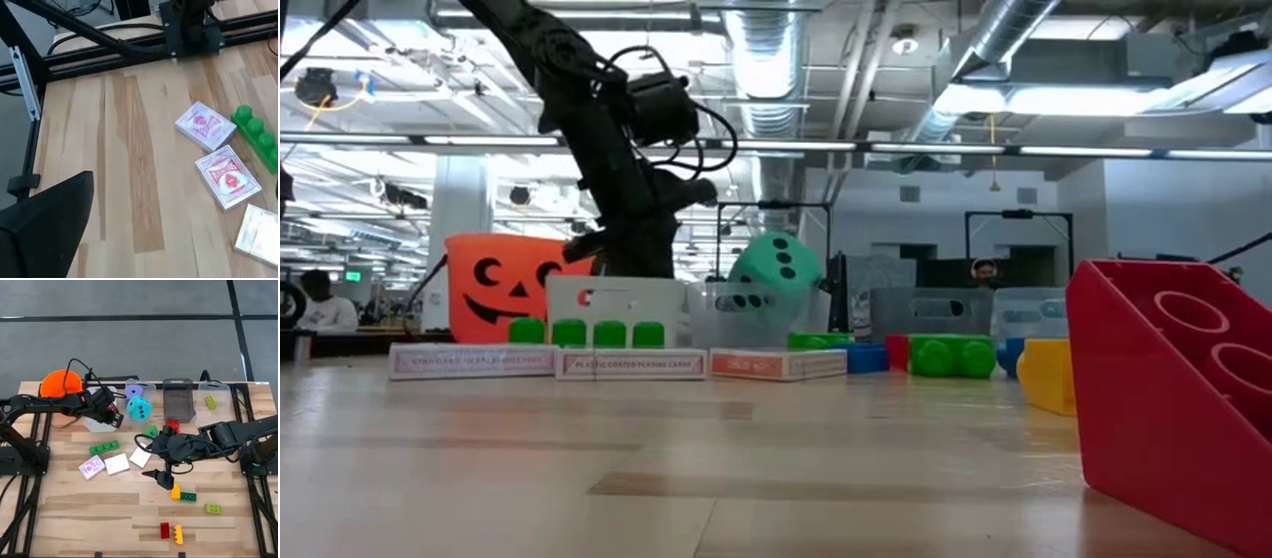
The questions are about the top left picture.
- Estimate the camera's range to the green brick at pixel (262, 139).
[A] 19.6 centimetres [B] 40.3 centimetres
- B
- Find the depth of the cards at pixel (228, 177).
[A] 39.4 centimetres [B] 18.8 centimetres
- A
- What's the left-right separation from the fingertips to the green brick at pixel (262, 139)?
[A] right by 14.8 centimetres [B] left by 14.8 centimetres
- A
- Camera view: the cards at pixel (228, 177) left or right of the gripper?
[A] left [B] right
- B
